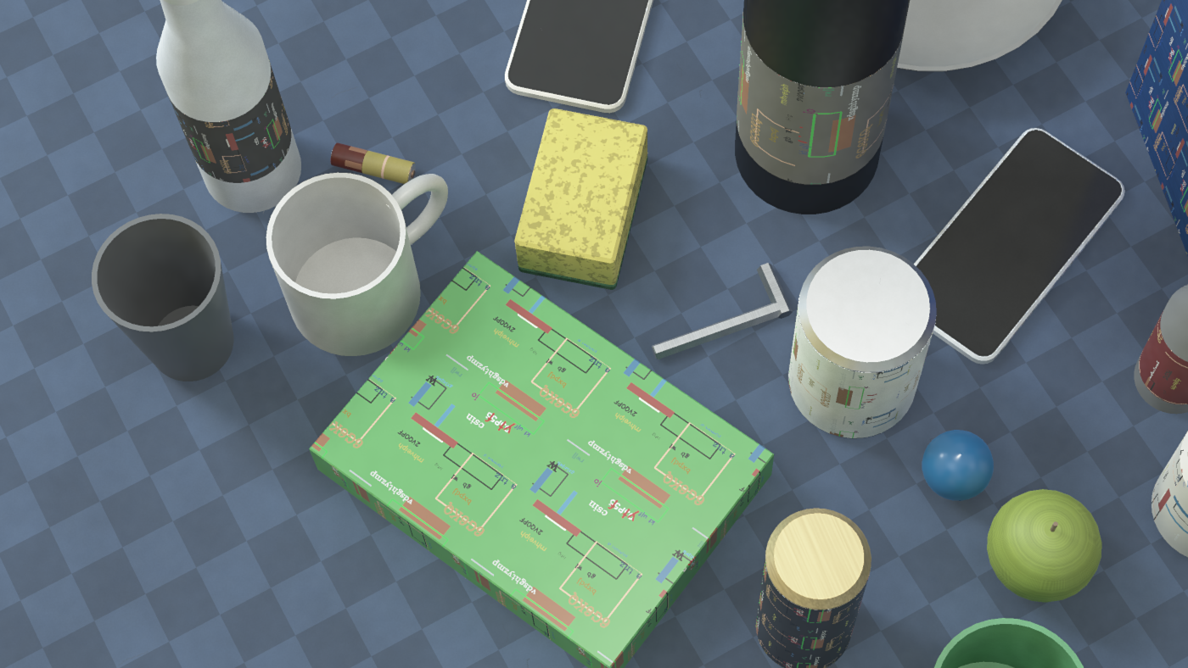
How far away does the hex key located at (734, 322) sit from the point where this was shot? Tell me briefly.
Answer: I'd estimate 130 cm.
is the point at (296, 275) further away than 240 cm from cam
Answer: No.
Depth estimate for the point at (942, 30), please. Tell me briefly.
Answer: 138 cm from the camera.
How far into the scene is the battery located at (372, 164), counting from the camera? Tell me briefly.
Answer: About 134 cm from the camera.
